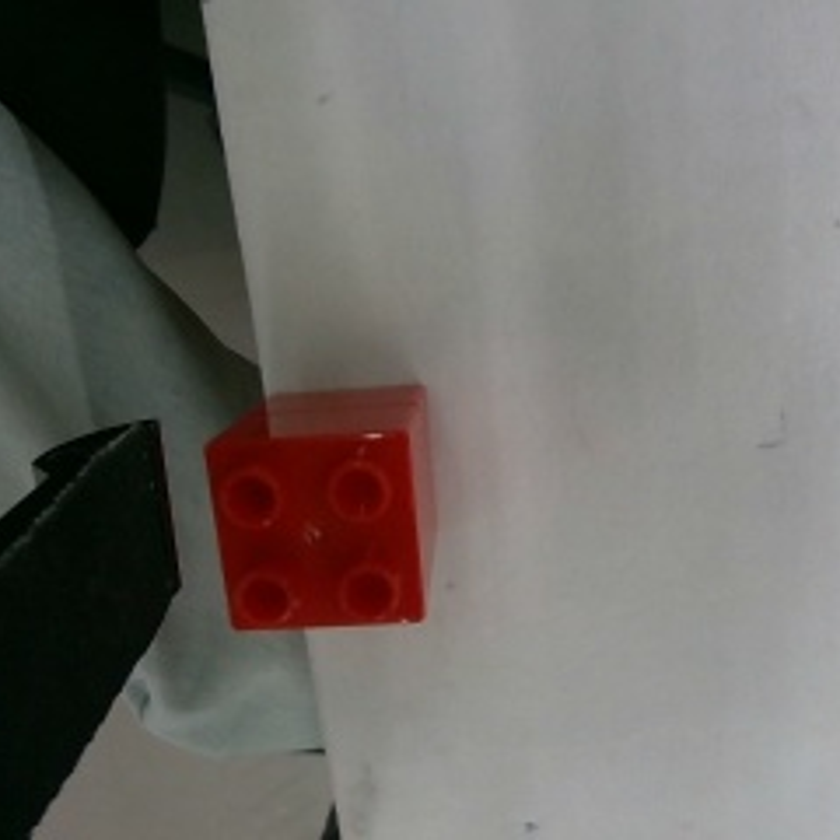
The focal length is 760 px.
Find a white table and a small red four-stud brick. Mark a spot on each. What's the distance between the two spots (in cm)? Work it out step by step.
White table: at (750, 264), depth: about 15.0 cm
Small red four-stud brick: at (323, 526), depth: about 11.8 cm
Difference in the image plane: about 9.3 cm
Depth difference = 15.0 - 11.8 = 3.2 cm
Straight-line distance = sqrt(difference in the image plane^2 + depth difference^2) = sqrt(9.3^2 + 3.2^2) = 9.8 cm
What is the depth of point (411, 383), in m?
0.15
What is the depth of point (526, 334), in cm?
15.2
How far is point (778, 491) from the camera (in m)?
0.16
